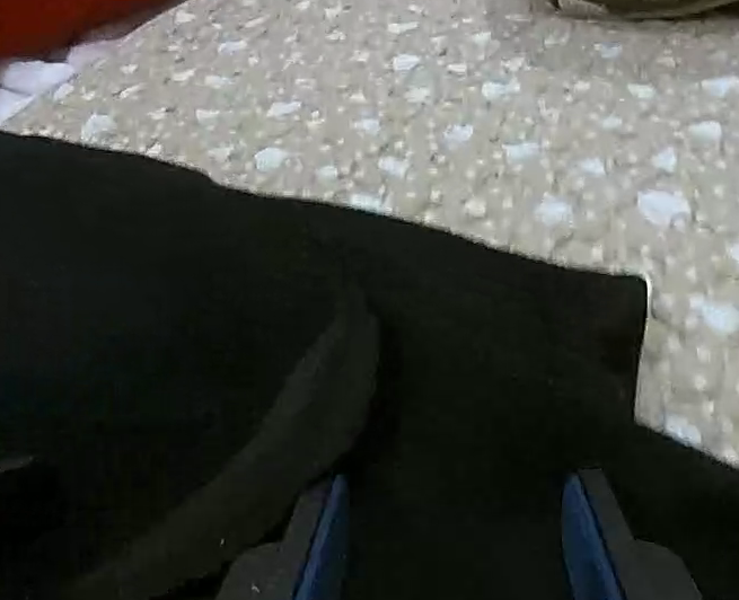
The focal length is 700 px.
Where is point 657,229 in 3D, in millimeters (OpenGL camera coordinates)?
(85, 21, -194)

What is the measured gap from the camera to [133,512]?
14.0 cm

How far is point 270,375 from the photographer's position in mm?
152

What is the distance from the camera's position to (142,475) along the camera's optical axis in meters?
0.14

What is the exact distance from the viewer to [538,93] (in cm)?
26.9

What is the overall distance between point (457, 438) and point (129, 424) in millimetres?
75

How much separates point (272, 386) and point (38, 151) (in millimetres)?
163

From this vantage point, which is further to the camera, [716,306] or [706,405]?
[716,306]

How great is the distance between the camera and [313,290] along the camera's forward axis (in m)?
0.16

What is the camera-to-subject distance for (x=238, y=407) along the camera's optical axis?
0.15 meters

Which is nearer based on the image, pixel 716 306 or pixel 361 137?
pixel 716 306

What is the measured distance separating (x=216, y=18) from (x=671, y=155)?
28.5 cm

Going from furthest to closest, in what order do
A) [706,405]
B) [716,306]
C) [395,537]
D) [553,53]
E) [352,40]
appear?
[352,40]
[553,53]
[716,306]
[706,405]
[395,537]

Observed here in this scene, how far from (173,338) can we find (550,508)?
9.5 cm

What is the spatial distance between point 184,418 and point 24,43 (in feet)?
1.24

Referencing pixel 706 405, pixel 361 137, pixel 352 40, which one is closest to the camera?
pixel 706 405

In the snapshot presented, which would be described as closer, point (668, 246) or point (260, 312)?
point (260, 312)

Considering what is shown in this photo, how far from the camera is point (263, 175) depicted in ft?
0.83

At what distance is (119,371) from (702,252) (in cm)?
16.0

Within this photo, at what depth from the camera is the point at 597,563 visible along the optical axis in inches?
3.55

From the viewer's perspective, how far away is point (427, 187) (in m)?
0.23

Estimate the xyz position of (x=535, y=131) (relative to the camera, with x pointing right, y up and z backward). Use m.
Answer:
(0.060, 0.063, -0.247)

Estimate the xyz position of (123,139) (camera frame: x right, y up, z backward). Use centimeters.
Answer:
(-11.3, 7.3, -29.9)
